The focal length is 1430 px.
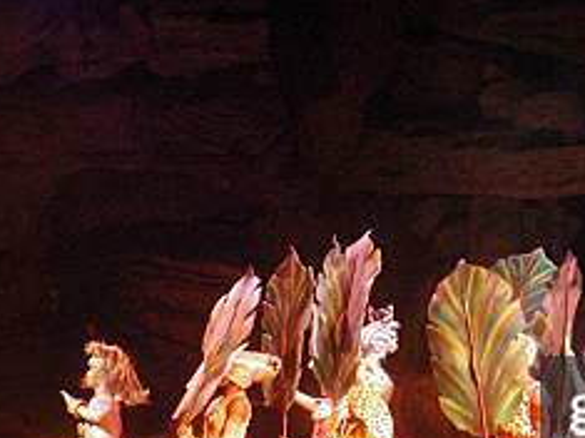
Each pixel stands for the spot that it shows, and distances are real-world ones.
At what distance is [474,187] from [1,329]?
6.18 meters

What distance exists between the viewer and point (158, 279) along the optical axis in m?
18.8

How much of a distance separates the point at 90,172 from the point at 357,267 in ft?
33.2

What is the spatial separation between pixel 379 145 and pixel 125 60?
3357 mm

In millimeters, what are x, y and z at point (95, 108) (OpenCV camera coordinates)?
(-2405, -1357, 17914)

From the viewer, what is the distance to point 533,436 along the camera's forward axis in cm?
866

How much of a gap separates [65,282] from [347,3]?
5.51 m

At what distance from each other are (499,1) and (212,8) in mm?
3666

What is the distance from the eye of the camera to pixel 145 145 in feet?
59.1

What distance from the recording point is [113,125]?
1789 cm

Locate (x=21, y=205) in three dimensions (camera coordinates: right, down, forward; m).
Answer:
(-3.37, -0.17, 18.20)

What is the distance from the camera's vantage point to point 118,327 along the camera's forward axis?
19327 mm

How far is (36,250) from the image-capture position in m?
18.4

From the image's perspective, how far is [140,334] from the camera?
19064 millimetres

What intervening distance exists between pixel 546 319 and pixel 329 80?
8.90 metres

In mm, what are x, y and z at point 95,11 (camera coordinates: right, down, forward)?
(-2325, -2467, 17361)

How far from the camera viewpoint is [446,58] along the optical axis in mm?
18551

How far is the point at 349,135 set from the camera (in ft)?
59.2
